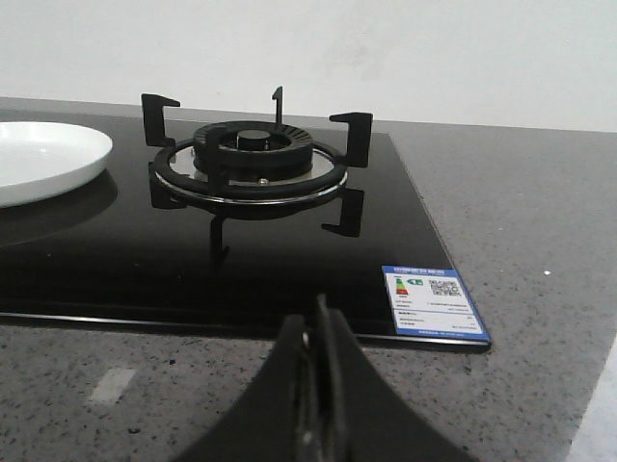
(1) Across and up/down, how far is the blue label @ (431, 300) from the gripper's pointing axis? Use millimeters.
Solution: right: 66 millimetres, down: 64 millimetres
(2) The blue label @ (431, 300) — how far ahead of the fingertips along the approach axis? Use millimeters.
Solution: 135 millimetres
